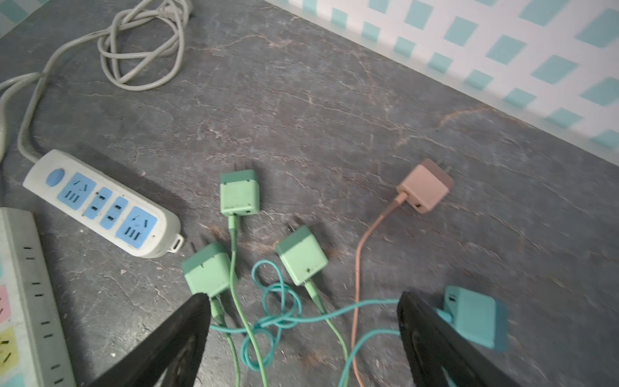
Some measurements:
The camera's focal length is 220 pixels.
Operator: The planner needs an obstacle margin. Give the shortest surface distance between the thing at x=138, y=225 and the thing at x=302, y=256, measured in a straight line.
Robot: 11 centimeters
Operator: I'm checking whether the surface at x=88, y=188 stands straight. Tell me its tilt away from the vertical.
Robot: 90 deg
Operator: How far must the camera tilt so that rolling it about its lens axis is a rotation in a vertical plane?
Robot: 74 deg
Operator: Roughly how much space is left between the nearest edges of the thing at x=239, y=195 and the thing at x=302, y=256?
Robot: 4 centimeters
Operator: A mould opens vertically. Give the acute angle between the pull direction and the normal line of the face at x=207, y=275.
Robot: 5 deg
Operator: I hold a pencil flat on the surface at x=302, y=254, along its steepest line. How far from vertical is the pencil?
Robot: 88 deg
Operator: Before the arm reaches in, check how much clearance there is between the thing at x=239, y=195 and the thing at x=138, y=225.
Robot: 5 centimeters
